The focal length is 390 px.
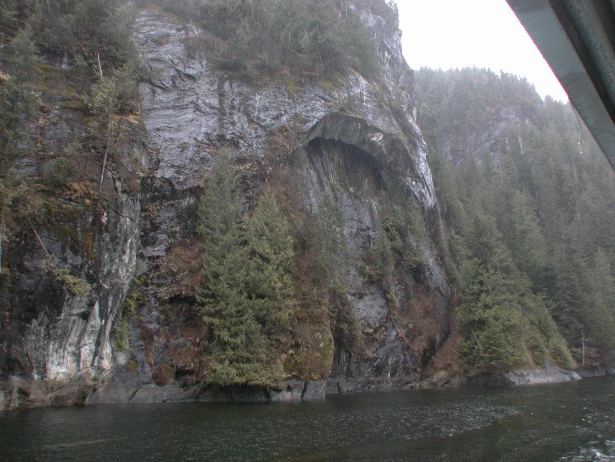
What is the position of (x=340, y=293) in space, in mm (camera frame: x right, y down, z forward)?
(2704, 5112, 31875)

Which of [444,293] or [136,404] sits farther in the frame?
[444,293]

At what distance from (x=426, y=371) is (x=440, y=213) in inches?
894

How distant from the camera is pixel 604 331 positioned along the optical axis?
4034cm

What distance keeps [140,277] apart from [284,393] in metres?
11.8

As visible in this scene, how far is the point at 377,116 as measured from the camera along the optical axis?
4147cm

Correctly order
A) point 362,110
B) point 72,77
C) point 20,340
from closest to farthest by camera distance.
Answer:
point 20,340
point 72,77
point 362,110

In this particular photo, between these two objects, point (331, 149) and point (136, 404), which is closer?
point (136, 404)

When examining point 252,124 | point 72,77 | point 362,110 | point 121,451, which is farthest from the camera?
point 362,110

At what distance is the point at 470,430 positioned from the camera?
48.8ft

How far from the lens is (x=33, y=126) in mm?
21734

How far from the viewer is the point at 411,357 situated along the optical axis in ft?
112

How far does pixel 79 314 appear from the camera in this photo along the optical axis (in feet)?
64.0

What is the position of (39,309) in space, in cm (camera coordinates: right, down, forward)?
(-1249, 366, 1806)

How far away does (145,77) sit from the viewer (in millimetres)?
30750

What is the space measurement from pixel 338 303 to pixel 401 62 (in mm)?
41571

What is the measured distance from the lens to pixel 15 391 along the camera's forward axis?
55.9 feet

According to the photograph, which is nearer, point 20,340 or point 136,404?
point 20,340

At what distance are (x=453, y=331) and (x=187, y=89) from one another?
33.3m

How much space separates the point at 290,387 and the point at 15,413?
46.3ft

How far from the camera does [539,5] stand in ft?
8.43

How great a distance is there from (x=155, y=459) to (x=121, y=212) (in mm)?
16361

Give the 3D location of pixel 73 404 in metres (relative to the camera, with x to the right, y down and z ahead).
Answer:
(-11.59, 8.61, 19.23)
